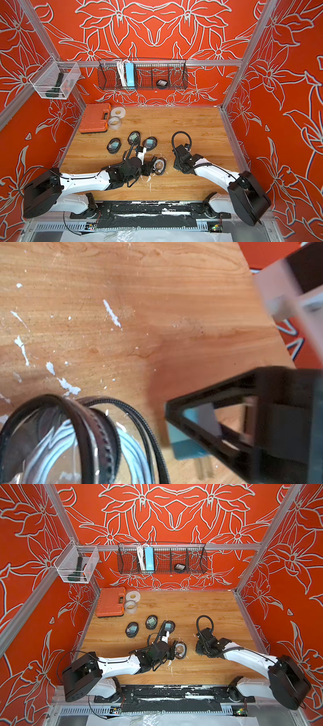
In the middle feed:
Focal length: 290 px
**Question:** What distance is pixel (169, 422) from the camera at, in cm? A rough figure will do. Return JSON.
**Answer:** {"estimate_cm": 26}

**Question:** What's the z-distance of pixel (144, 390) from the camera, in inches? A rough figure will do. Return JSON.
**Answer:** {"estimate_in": 11}

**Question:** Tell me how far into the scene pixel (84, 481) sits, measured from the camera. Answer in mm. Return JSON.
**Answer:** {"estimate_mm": 82}

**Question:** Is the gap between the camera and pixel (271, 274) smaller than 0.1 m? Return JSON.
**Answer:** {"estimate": false}

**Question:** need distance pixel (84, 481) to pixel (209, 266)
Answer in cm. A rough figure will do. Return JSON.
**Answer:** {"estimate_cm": 43}

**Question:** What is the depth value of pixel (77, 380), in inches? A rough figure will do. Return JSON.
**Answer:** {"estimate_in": 9}

